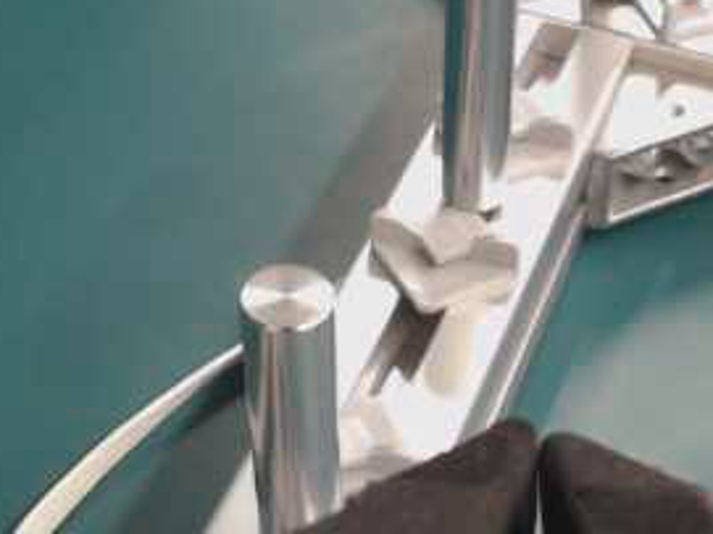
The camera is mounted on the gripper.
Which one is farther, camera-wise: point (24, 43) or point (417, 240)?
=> point (24, 43)
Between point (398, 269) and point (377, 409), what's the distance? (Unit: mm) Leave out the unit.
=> 31
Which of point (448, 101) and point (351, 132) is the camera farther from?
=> point (351, 132)
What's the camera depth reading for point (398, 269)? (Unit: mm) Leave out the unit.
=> 274
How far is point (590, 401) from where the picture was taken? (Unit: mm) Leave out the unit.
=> 298
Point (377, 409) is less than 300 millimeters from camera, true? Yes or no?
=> yes
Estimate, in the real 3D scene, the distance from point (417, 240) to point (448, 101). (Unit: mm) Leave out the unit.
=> 23
